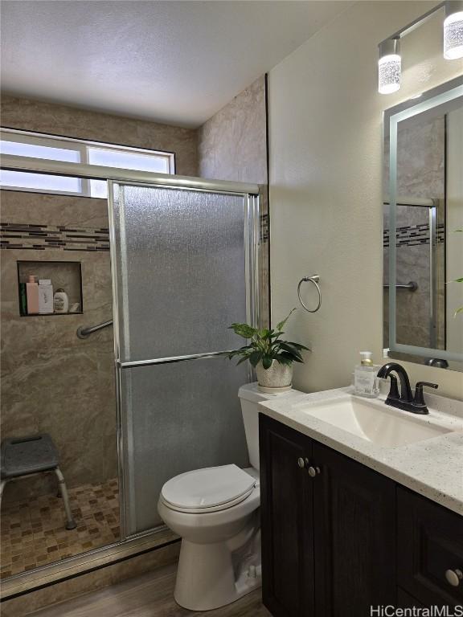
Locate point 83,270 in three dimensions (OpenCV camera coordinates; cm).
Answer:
(-98, -25, 288)

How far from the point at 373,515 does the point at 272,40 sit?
80.7 inches

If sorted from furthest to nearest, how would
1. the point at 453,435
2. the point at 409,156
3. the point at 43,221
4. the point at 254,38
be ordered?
the point at 43,221
the point at 254,38
the point at 409,156
the point at 453,435

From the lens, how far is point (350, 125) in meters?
1.87

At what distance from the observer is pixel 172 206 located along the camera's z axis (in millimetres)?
2199

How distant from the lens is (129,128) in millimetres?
2939

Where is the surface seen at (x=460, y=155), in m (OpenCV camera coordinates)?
(0.75, -0.50, 1.43)

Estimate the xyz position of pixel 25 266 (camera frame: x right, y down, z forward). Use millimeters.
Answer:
(-1304, -267, 2738)

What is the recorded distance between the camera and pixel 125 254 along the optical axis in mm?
2064

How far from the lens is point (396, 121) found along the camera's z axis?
64.3 inches

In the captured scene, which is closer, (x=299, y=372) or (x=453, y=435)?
(x=453, y=435)

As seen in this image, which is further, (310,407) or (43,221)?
(43,221)

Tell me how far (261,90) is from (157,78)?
0.58 m

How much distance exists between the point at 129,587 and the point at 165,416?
30.8 inches

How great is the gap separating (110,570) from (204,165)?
2.52 meters

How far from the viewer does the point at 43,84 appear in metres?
2.43

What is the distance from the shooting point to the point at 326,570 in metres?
1.33

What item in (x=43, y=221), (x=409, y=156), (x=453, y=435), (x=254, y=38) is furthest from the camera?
(x=43, y=221)

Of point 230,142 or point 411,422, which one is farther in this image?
point 230,142

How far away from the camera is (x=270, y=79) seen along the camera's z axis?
236cm

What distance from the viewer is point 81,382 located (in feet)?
9.53

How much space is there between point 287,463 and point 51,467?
150cm

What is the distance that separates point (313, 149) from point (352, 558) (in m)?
1.72
